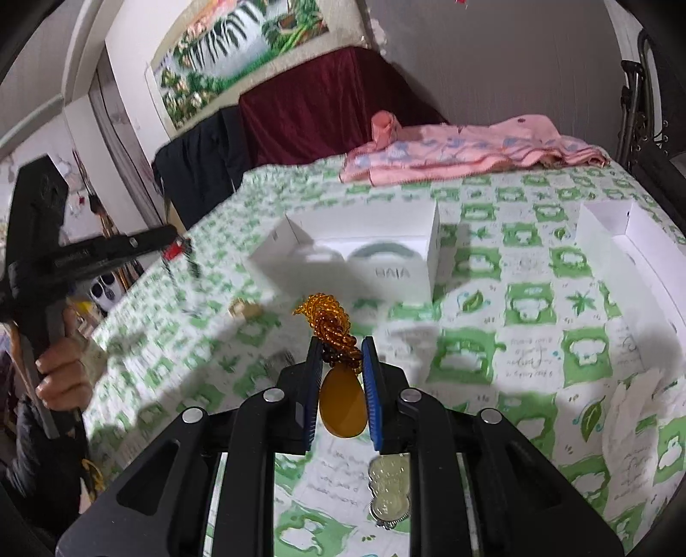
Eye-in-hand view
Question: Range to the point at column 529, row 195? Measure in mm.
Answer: Around 269mm

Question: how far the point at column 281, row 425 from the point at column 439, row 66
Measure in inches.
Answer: Around 32.8in

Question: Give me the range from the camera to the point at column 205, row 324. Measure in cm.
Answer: Around 27.4cm

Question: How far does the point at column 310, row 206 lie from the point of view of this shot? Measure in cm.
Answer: Around 43.3cm

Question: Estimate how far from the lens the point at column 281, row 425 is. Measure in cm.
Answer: Around 6.6cm

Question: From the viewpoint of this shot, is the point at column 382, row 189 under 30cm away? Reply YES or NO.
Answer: NO

